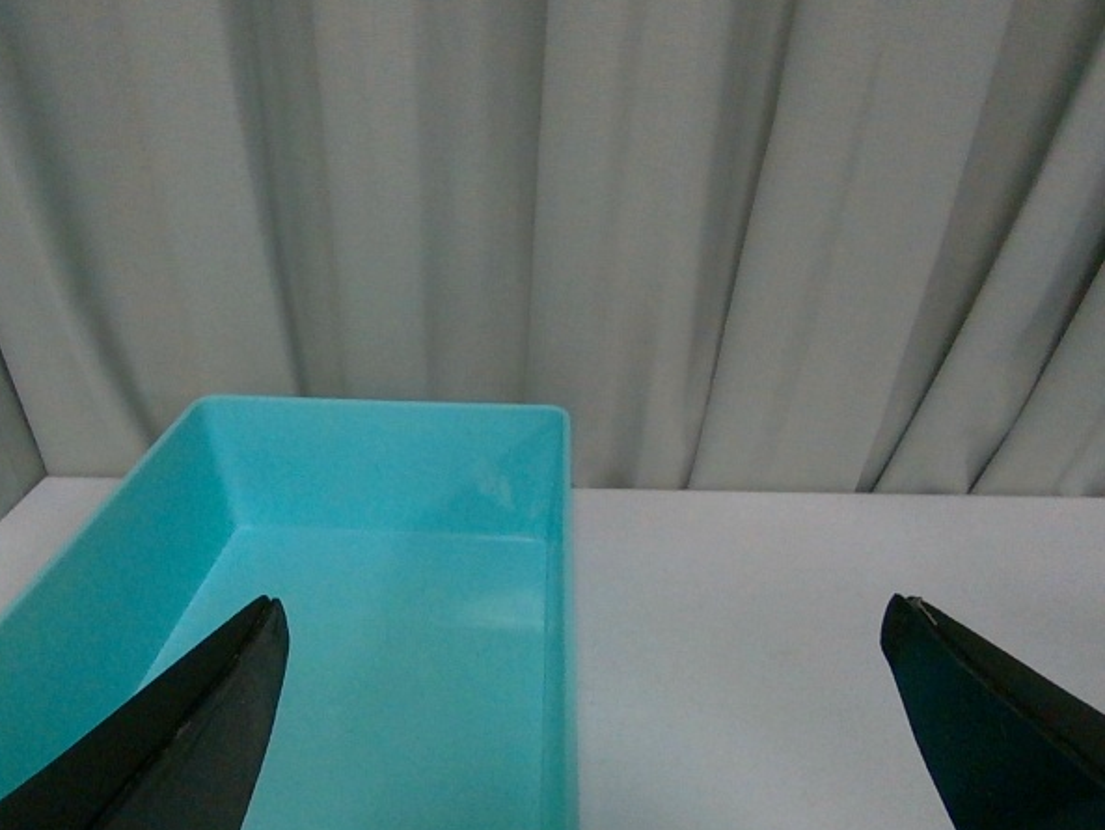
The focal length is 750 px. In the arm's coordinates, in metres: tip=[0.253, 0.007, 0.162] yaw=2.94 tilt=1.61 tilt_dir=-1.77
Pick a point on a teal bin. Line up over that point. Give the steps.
Teal bin: pixel (407, 526)
Going straight down, the gripper lands: below the image
Error right in the image ≈ -0.074 m
Error up in the image ≈ 0.352 m
Image right, in the arm's axes = (cos(yaw), sin(yaw)) = (cos(2.94), sin(2.94)) = (-0.980, 0.200)
Image up, in the arm's axes = (-sin(yaw), cos(yaw)) = (-0.200, -0.980)
Move = error right * image right + error up * image up = -0.074 * (-0.980, 0.200) + 0.352 * (-0.200, -0.980) = (0.002, -0.360) m
Goal = tip + move = (0.253, 0.007) + (0.002, -0.360) = (0.255, -0.353) m
Distance to move = sqrt(0.002^2 + (-0.360)^2) = 0.360 m
Lined up already (within 0.02 m)? 0.360 >= 0.02, so no
